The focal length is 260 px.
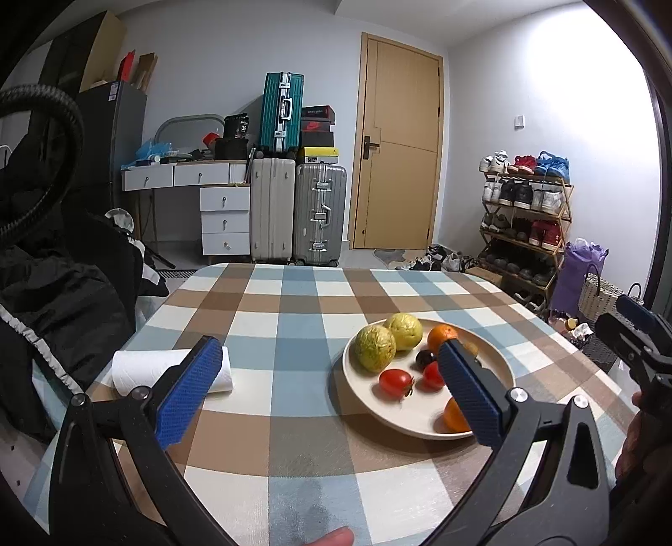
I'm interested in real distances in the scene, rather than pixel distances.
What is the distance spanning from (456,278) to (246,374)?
599 mm

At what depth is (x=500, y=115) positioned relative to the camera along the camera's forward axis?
178.5 cm

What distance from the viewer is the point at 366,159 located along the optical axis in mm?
2531

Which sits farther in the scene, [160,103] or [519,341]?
[160,103]

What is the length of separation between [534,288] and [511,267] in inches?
9.90

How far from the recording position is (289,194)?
1.883 meters

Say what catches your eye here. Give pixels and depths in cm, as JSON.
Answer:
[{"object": "white paper roll", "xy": [139, 372], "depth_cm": 20.0}]

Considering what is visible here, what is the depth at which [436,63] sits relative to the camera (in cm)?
230.9

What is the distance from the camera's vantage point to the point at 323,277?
0.602 m

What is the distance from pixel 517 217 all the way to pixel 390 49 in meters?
2.365

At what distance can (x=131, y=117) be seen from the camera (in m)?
1.452

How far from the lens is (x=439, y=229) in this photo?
2920mm

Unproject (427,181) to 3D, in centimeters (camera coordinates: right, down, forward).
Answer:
(114.7, -95.7, 274.1)

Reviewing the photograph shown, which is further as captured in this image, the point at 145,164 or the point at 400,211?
the point at 400,211

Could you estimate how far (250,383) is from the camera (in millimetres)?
264

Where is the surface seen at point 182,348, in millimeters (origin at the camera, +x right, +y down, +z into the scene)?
(-204, 118, 302)

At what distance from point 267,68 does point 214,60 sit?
1.901ft

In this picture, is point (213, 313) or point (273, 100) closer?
point (213, 313)
